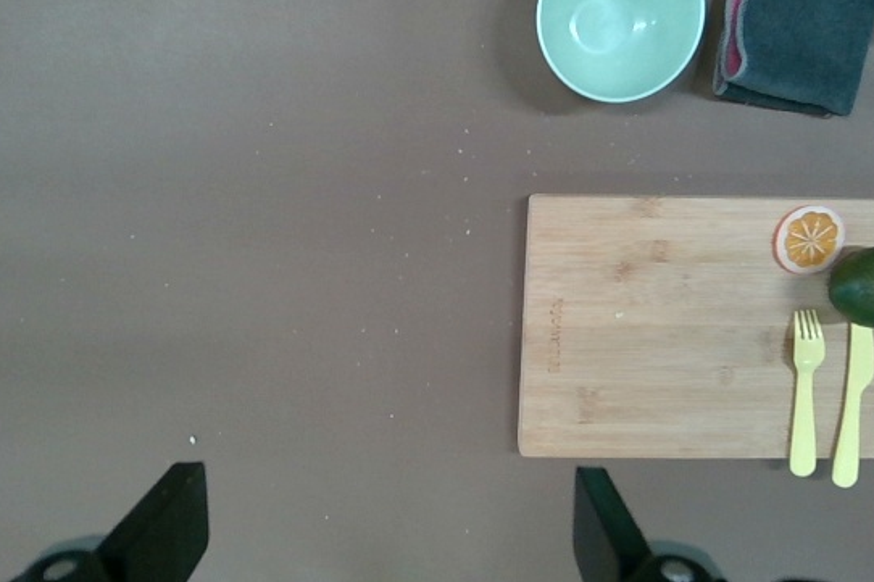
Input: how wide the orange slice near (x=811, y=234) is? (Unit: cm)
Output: around 5.7 cm
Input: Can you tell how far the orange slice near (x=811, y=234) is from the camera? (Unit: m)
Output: around 0.509 m
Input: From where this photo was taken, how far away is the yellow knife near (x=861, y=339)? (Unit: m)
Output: around 0.531 m
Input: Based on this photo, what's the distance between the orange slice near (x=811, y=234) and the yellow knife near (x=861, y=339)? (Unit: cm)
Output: around 10.8 cm
